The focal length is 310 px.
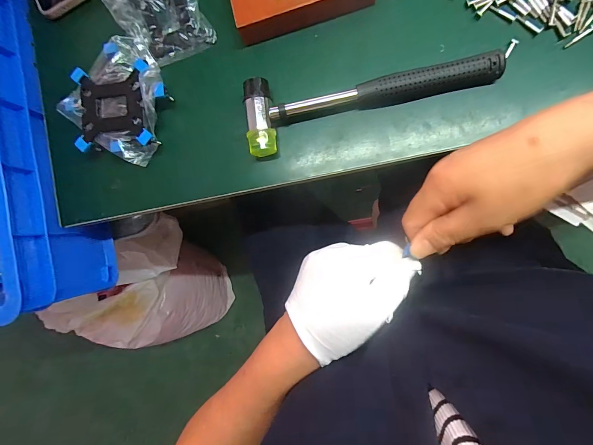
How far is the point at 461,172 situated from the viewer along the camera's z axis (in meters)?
0.211

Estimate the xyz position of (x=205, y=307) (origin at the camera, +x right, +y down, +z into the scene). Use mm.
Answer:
(-297, 276, 1002)

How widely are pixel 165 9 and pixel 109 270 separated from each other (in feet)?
1.119

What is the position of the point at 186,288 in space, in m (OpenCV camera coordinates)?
(-0.315, 0.188, 0.877)

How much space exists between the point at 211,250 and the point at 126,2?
815 mm

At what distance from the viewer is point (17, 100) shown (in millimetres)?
348

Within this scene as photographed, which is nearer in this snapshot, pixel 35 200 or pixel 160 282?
pixel 35 200

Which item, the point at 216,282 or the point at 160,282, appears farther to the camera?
the point at 216,282

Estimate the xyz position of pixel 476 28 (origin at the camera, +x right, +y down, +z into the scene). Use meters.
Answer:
(0.171, -0.185, 0.292)

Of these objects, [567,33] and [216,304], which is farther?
[216,304]

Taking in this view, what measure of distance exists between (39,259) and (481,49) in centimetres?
51.0

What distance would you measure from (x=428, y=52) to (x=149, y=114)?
11.43 inches

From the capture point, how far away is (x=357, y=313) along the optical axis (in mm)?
245

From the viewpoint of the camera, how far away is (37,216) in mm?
345

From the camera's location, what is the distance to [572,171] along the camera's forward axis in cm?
18.0

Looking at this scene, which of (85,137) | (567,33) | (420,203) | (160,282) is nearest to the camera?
(420,203)

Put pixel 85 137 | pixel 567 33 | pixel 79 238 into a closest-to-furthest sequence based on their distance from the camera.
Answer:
pixel 567 33
pixel 85 137
pixel 79 238

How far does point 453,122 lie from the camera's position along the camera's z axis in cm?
29.6

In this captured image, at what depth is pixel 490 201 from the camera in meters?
0.199

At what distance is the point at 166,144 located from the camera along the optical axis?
0.362m

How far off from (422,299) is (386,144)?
15.5 cm

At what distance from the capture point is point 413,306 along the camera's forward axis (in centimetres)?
23.6

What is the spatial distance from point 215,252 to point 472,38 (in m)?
0.959
